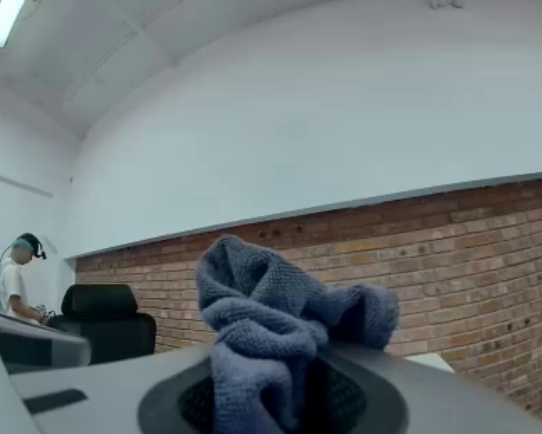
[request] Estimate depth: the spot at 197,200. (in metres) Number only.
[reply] 1.107
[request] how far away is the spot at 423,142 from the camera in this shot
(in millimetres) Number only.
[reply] 744
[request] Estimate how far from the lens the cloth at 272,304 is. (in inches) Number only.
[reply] 3.1
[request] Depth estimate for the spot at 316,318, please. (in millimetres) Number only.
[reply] 82
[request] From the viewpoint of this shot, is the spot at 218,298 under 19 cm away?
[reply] yes
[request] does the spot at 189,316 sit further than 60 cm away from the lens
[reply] yes
